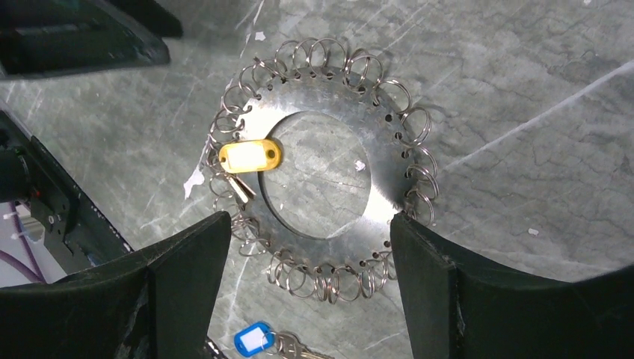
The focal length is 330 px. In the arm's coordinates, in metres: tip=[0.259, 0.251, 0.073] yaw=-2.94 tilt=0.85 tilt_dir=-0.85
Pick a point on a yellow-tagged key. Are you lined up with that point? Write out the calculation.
Yellow-tagged key: pixel (250, 156)
Going straight down, the gripper lands at: (363, 194)
Offset right in the picture ≈ -0.081 m
Offset up in the picture ≈ 0.021 m
Picture right, in the arm's axes = (cos(yaw), sin(yaw)) = (cos(-2.94), sin(-2.94)) = (-0.980, -0.200)
Picture up, in the arm's axes = (-sin(yaw), cos(yaw)) = (0.200, -0.980)
Move = offset right * picture right + offset up * picture up = -0.081 * (-0.980, -0.200) + 0.021 * (0.200, -0.980) = (0.084, -0.004) m
Target = tip + move = (0.259, 0.251) + (0.084, -0.004) = (0.343, 0.247) m
Length of the move = sqrt(0.084^2 + (-0.004)^2) = 0.084 m
Lined up (within 0.02 m)? 0.084 >= 0.02, so no
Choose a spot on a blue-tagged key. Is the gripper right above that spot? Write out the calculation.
Blue-tagged key: pixel (254, 339)
Going straight down, the gripper lands at: (363, 194)
Offset right in the picture ≈ -0.092 m
Offset up in the picture ≈ -0.132 m
Picture right, in the arm's axes = (cos(yaw), sin(yaw)) = (cos(-2.94), sin(-2.94)) = (-0.980, -0.200)
Picture up, in the arm's axes = (-sin(yaw), cos(yaw)) = (0.200, -0.980)
Move = offset right * picture right + offset up * picture up = -0.092 * (-0.980, -0.200) + (-0.132) * (0.200, -0.980) = (0.064, 0.148) m
Target = tip + move = (0.259, 0.251) + (0.064, 0.148) = (0.323, 0.399) m
Length of the move = sqrt(0.064^2 + 0.148^2) = 0.161 m
Lined up (within 0.02 m)? 0.161 >= 0.02, so no
